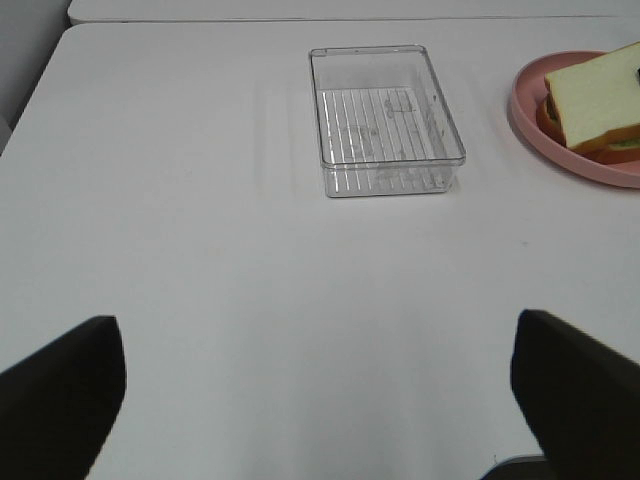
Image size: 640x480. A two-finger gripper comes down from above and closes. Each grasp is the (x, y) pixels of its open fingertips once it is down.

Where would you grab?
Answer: [[416, 131], [462, 132]]

